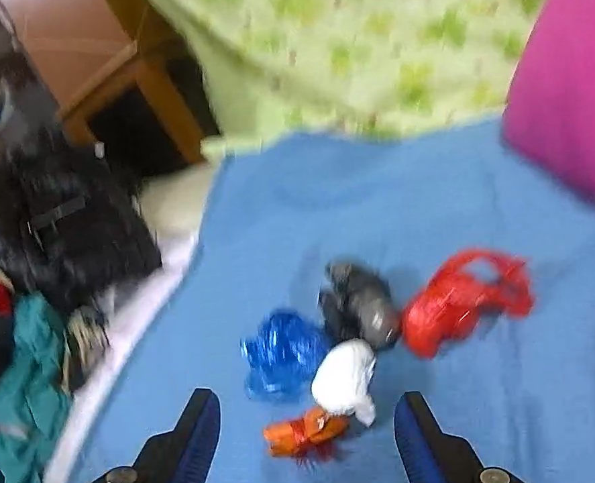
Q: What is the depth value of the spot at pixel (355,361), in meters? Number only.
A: 0.311
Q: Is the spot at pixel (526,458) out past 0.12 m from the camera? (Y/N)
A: Y
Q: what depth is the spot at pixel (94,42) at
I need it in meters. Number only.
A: 0.963
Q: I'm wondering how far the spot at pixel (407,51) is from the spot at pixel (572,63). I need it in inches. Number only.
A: 22.9
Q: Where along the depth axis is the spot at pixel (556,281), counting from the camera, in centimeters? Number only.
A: 32.0
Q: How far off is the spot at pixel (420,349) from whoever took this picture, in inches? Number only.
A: 12.6
